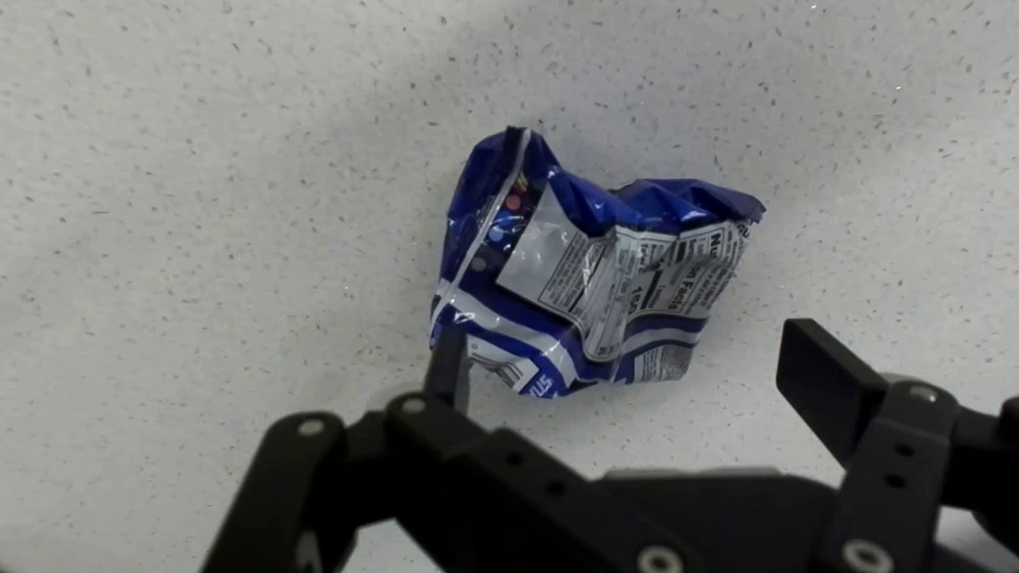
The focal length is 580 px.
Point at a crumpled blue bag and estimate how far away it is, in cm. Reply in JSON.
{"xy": [597, 279], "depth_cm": 19.8}
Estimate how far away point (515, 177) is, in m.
0.187
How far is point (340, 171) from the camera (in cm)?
23.4
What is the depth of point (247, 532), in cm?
8.4
